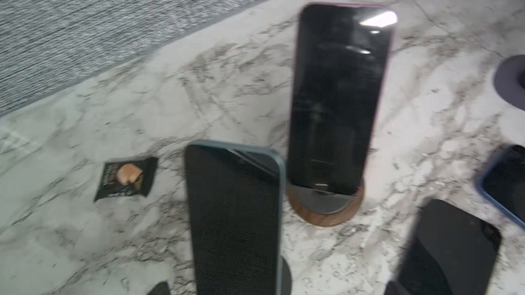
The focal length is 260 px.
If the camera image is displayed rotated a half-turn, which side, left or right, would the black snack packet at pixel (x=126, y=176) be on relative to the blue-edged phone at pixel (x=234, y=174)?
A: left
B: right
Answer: B
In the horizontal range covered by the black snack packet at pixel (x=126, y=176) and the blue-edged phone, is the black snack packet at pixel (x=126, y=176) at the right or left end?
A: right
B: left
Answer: B
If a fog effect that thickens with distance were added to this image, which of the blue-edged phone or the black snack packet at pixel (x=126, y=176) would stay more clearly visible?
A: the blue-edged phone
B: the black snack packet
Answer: A
